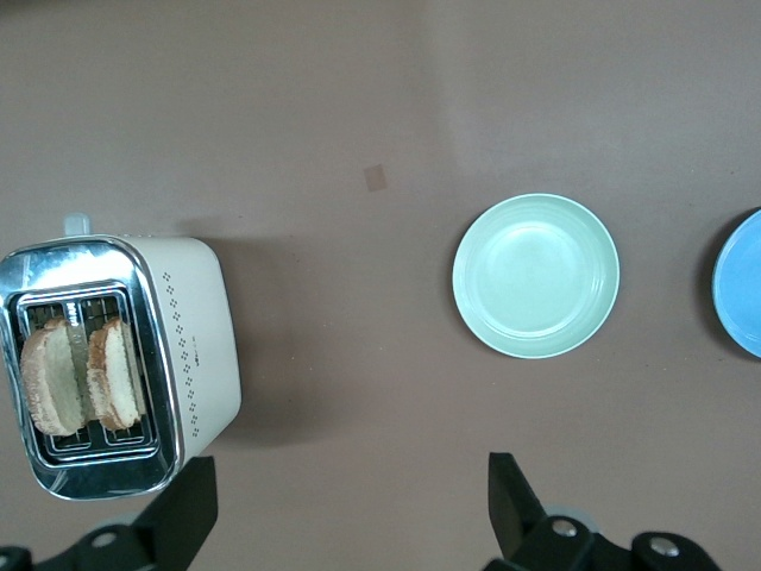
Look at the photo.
Sweeping your eyes across from the left edge, would the toaster be seen after or before the midpoint?
before
Would the NumPy slice img[:, :img.shape[1] // 2] include the toaster?
yes
